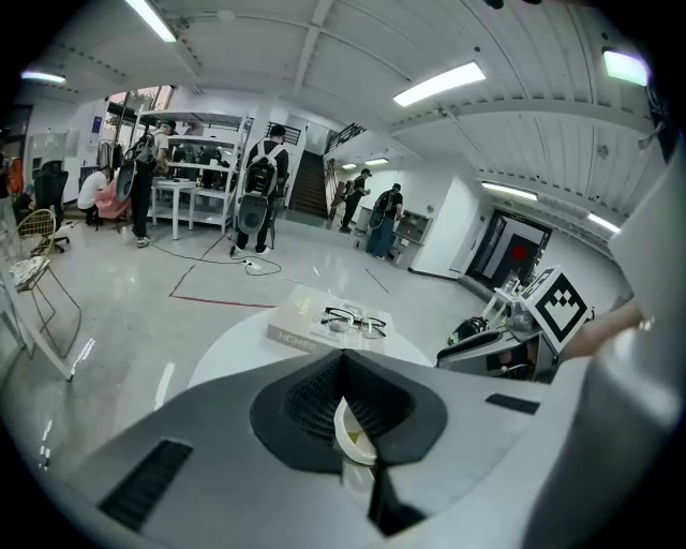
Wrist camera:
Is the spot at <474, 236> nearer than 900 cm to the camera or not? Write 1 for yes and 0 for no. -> 1
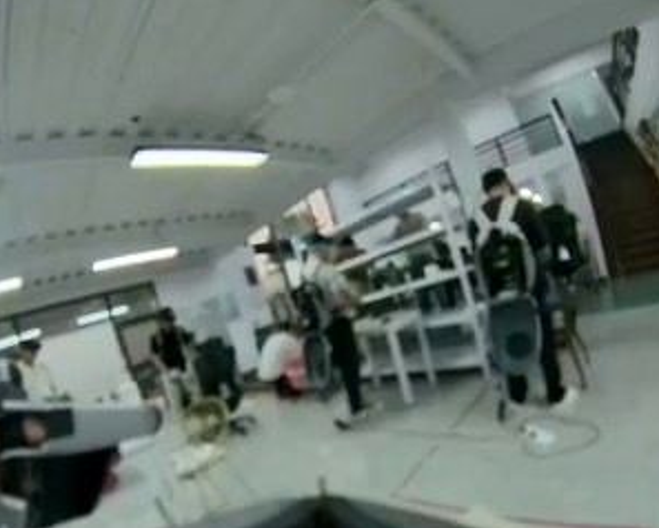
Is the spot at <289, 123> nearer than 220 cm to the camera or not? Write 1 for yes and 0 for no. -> 0
